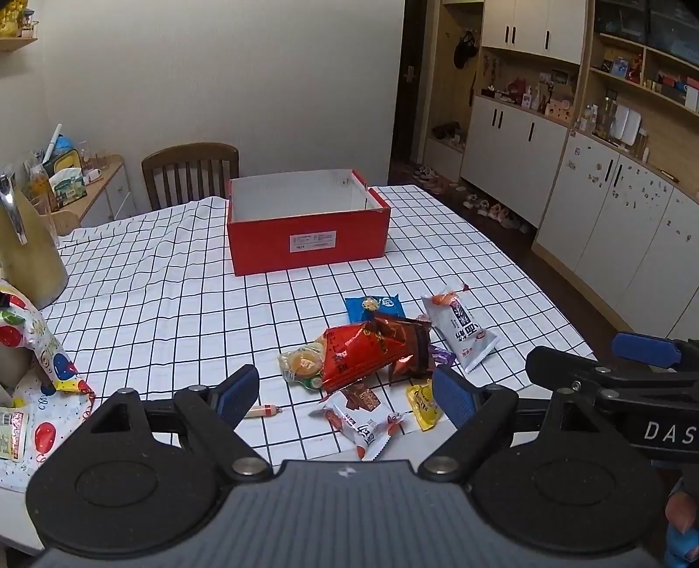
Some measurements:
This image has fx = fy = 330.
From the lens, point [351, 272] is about 56.7cm away.
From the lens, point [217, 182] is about 126.4cm away.
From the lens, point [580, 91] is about 133.5cm away.
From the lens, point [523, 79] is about 195.5cm away.
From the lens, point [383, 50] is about 116.3cm away.
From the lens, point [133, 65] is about 84.2cm away.
